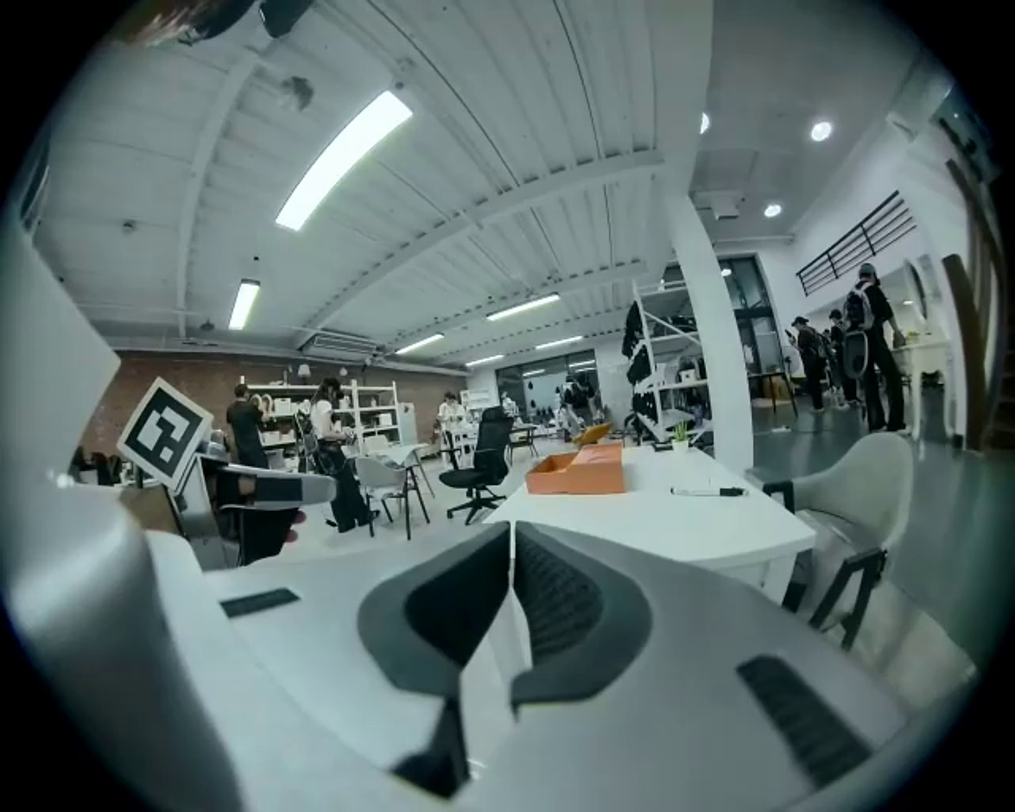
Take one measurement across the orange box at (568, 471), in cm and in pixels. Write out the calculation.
True span ≈ 25.1 cm
Endpoints: (528, 474), (623, 468)
Span in the image = √((623 − 528)² + (474 − 468)²) = 95 px
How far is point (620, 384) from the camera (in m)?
5.465
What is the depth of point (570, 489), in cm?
60.5
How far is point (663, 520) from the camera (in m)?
0.382
